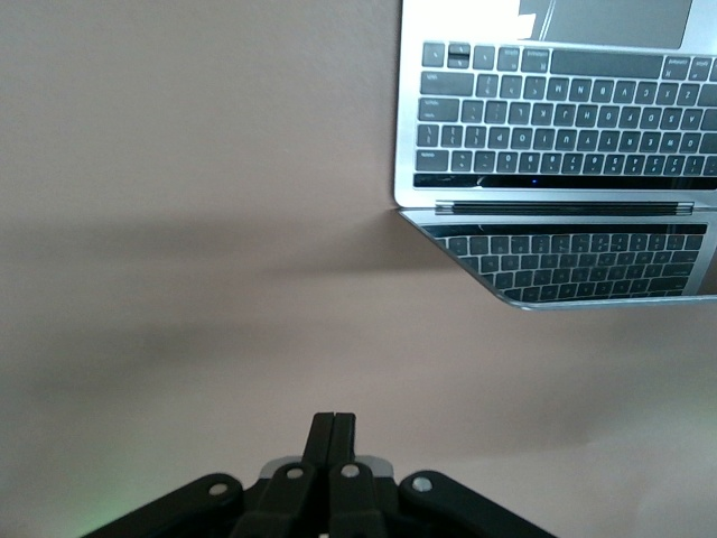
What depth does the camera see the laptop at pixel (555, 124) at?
About 33.6 centimeters.
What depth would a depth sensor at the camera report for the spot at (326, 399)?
About 40.0 centimeters.
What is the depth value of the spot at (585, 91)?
About 33.0 centimeters.
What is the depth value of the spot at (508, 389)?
About 42.5 centimeters.
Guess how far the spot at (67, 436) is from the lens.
About 37.8 centimeters.
